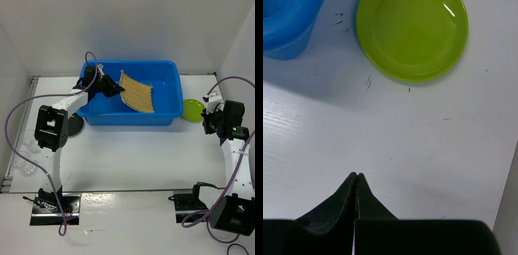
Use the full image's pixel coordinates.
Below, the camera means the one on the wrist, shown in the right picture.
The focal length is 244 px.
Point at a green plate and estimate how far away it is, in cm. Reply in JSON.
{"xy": [412, 38], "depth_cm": 32.5}
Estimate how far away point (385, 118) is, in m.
0.33
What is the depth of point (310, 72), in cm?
31.6
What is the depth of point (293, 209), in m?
0.32
